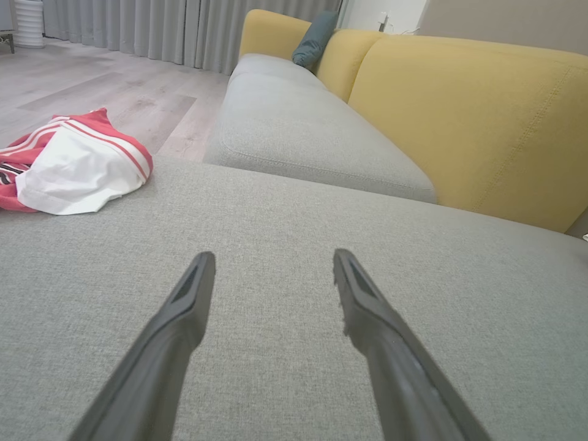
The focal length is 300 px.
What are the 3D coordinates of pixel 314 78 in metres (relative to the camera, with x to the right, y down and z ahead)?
(0.127, -0.894, 1.930)

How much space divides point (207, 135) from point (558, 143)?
1472 mm

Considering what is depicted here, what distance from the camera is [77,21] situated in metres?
3.007

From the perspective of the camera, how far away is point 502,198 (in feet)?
2.286

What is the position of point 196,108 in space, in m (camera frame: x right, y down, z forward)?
(-0.673, -0.776, 2.048)

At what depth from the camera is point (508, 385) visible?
0.235 metres

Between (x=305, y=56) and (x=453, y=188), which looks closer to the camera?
(x=453, y=188)

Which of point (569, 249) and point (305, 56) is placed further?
point (305, 56)

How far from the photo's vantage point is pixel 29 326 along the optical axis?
6.92 inches

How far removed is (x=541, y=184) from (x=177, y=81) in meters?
2.773

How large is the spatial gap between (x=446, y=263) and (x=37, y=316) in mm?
386

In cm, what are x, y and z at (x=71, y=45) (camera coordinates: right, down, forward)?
(-230.4, -183.1, 293.0)

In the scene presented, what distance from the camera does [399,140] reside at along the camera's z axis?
1.053 m

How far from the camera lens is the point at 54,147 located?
0.290 meters

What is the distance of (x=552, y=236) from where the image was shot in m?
0.576

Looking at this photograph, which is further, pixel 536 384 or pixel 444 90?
pixel 444 90

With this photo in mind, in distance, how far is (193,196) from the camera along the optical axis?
0.349 m

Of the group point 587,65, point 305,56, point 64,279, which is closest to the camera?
point 64,279

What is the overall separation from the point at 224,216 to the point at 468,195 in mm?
639

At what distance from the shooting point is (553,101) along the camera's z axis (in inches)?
23.81

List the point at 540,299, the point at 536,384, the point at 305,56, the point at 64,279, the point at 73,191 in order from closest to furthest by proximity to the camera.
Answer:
1. the point at 64,279
2. the point at 536,384
3. the point at 73,191
4. the point at 540,299
5. the point at 305,56

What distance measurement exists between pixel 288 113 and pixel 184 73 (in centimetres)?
265.7

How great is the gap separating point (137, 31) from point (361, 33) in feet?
8.804
